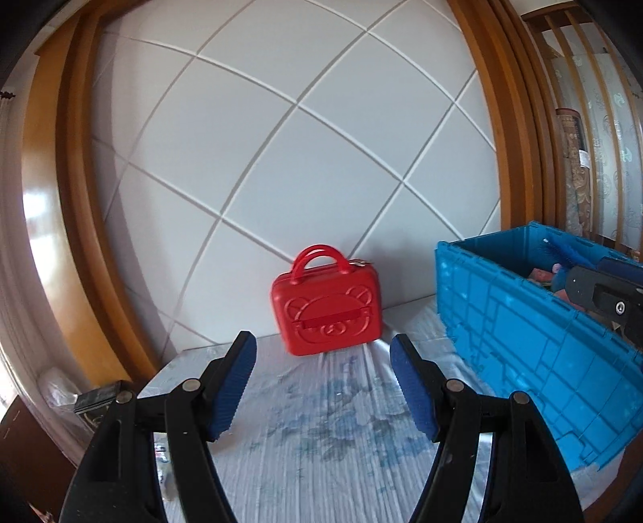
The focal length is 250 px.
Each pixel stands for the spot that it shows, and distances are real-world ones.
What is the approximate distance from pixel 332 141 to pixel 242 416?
0.802m

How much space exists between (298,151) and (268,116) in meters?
0.150

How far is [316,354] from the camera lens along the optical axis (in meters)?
0.707

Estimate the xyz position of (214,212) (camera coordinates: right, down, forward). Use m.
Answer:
(-0.327, -0.184, 0.695)

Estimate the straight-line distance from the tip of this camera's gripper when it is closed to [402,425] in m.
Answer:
0.440

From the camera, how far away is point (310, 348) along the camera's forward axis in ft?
2.201

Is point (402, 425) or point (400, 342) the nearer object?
point (400, 342)

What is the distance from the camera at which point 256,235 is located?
0.739 m

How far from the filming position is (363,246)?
801 mm

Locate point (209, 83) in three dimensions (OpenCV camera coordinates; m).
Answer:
(-0.349, -0.593, 0.550)

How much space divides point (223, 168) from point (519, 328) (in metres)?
0.813

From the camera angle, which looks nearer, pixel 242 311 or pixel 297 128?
pixel 297 128

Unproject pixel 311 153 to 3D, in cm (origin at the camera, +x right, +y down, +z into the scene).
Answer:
(-2.9, -35.8, 68.2)

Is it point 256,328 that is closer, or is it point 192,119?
point 192,119

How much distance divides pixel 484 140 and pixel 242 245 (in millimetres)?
1007

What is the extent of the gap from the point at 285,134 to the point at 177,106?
385mm

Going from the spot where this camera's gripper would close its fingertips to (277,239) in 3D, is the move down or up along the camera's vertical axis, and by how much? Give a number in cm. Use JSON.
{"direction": "up", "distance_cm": 13.7}

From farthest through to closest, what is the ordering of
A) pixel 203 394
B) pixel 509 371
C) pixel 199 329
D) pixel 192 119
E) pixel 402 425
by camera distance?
pixel 199 329 → pixel 192 119 → pixel 402 425 → pixel 509 371 → pixel 203 394

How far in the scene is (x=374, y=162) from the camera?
71.5 cm

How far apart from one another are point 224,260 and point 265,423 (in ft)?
1.648

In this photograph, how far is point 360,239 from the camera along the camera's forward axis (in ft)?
2.597

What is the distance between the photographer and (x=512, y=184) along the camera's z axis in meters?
0.683

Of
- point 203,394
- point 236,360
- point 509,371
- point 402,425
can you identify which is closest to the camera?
point 203,394

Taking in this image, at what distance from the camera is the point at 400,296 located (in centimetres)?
88.3

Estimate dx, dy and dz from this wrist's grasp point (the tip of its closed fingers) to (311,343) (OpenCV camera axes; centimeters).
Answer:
(-2.5, 16.2, 53.4)

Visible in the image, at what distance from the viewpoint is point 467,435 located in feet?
0.167

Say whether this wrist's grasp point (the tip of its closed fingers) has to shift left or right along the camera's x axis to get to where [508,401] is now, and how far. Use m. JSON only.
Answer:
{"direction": "right", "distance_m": 0.070}
